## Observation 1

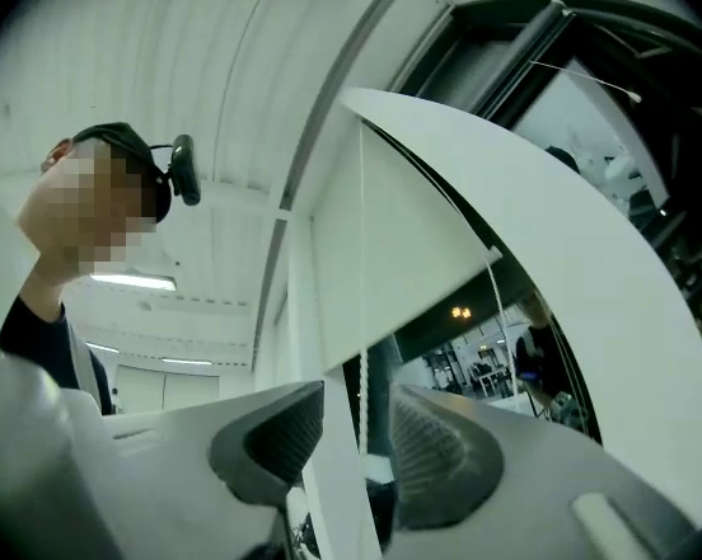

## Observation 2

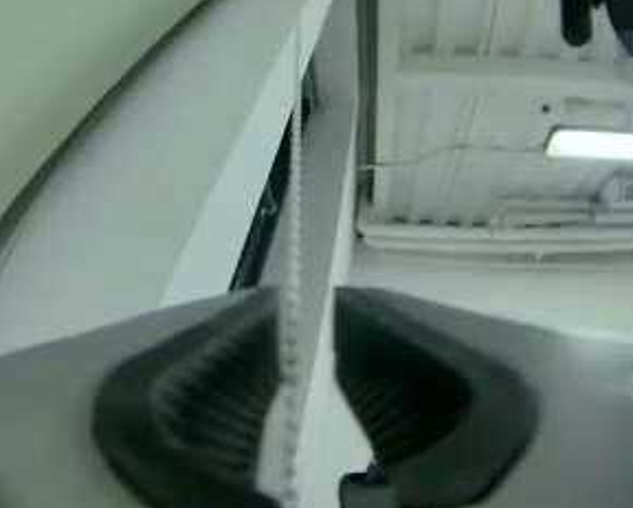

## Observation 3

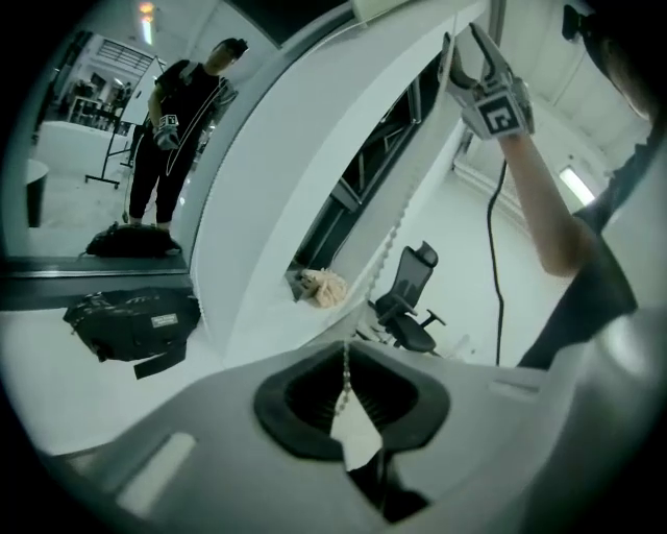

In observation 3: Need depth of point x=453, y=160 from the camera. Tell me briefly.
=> 157.1 cm from the camera.
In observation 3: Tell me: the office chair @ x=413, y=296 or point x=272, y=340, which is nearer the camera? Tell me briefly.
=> The nearer one is point x=272, y=340.
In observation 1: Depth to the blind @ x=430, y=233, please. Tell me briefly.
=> Estimated at 39.0 cm.
